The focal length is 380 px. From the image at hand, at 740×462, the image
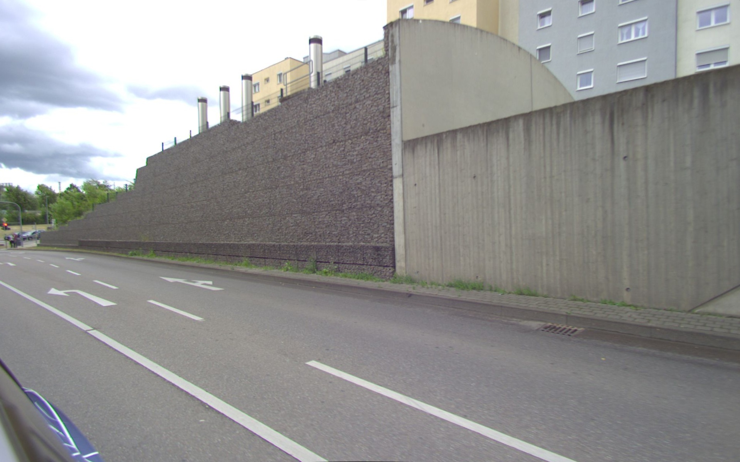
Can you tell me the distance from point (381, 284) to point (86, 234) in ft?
120

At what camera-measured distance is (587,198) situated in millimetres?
6202

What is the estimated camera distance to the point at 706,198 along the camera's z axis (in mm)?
5187

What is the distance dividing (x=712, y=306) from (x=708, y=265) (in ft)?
1.77

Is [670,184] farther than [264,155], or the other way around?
[264,155]

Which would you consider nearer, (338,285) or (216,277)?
(338,285)

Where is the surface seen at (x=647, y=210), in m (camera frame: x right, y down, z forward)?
(4.19, -0.27, 5.68)

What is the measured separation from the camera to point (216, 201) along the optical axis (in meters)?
17.2

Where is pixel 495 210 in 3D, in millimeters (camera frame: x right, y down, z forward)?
(2524, -353, 7398)

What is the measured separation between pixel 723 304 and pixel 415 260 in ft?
16.9

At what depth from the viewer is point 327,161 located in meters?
11.6

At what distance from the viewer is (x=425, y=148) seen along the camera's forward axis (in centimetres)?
842

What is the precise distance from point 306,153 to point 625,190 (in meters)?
8.96

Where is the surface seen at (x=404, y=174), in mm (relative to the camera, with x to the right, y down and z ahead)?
(932, -1257, 8939)

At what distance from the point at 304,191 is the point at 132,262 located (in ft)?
50.7

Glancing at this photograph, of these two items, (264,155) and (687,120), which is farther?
(264,155)

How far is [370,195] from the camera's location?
10.2 metres

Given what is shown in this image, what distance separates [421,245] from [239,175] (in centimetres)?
988

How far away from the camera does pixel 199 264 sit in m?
16.8

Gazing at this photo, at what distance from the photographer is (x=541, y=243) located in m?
6.75

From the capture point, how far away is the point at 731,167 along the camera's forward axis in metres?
5.04

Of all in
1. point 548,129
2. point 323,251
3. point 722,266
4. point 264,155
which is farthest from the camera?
point 264,155

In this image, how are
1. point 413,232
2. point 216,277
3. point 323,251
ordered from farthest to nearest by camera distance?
point 216,277, point 323,251, point 413,232
